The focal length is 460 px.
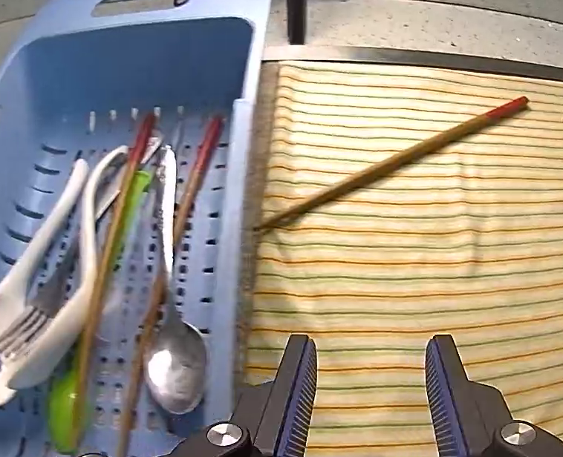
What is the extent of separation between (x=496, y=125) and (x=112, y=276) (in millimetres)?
266

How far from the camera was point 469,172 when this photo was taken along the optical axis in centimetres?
26.1

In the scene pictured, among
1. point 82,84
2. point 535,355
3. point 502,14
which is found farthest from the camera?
point 502,14

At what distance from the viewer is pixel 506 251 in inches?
9.20

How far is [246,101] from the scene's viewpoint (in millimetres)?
216

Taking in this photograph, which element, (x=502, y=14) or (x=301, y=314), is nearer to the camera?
(x=301, y=314)

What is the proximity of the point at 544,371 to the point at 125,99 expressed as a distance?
31.7cm

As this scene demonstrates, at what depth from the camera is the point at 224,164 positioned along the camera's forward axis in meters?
0.288

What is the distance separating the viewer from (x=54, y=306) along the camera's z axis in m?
0.241

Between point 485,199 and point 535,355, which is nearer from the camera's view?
point 535,355

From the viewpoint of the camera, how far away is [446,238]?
239 millimetres

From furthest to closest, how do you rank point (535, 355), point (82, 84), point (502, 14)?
point (502, 14)
point (82, 84)
point (535, 355)

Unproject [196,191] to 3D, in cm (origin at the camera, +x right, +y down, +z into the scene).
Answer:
(-5.3, -2.2, 27.7)

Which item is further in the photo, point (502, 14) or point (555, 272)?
point (502, 14)

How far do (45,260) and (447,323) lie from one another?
0.238 m

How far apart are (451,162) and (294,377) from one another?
0.675 feet

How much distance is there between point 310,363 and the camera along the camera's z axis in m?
0.112

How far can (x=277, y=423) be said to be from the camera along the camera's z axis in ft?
0.278

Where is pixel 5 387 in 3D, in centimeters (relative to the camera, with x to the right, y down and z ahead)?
(-15.3, 8.2, 20.3)

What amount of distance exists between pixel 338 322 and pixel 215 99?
0.576 ft

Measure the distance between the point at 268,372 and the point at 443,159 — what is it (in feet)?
0.538

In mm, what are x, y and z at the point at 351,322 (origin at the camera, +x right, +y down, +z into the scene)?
(33, 46, 216)

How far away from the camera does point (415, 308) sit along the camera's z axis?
0.219 metres
